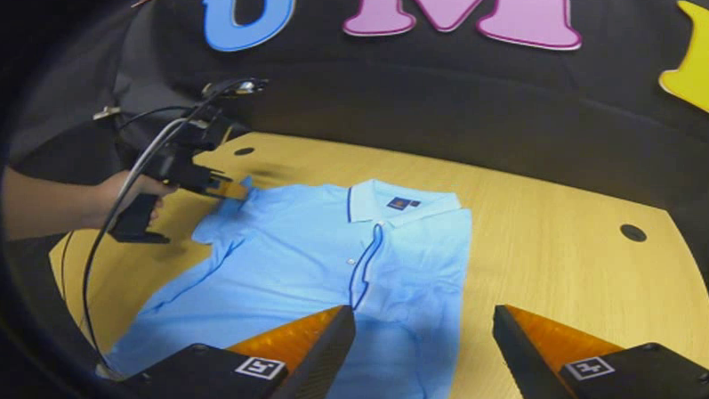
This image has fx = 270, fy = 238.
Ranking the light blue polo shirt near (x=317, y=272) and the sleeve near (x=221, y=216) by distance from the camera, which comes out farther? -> the sleeve
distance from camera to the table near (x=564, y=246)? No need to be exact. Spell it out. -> twenty-nine centimetres
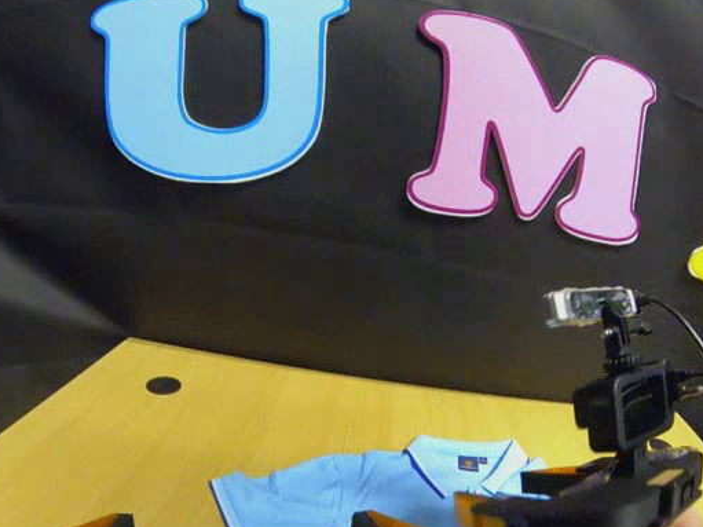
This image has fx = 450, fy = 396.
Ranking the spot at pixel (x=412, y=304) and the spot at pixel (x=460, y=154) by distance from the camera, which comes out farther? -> the spot at pixel (x=412, y=304)
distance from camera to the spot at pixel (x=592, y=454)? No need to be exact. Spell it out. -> fifty-three centimetres
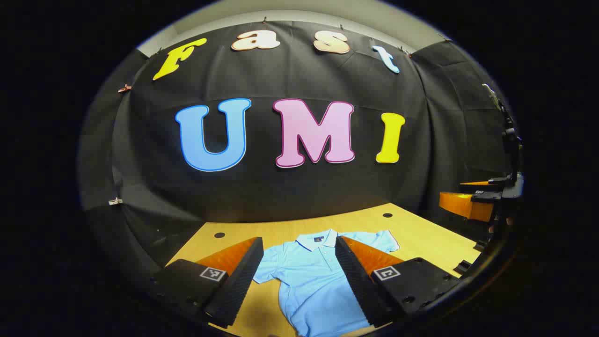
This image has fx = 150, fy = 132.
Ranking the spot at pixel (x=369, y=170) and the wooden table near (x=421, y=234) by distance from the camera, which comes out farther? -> the spot at pixel (x=369, y=170)
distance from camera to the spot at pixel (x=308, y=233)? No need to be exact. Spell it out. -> sixty centimetres
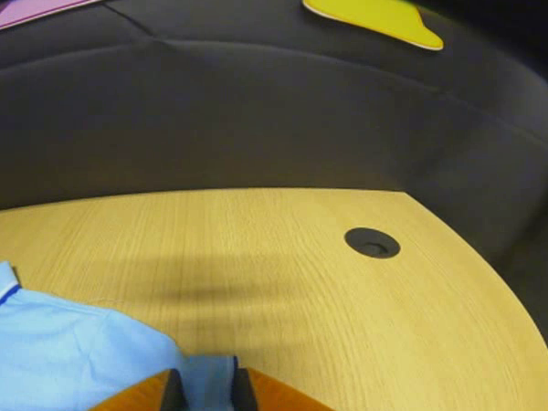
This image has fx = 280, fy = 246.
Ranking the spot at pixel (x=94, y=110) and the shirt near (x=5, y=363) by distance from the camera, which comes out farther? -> the spot at pixel (x=94, y=110)
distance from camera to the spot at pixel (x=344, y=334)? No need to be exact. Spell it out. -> sixteen centimetres
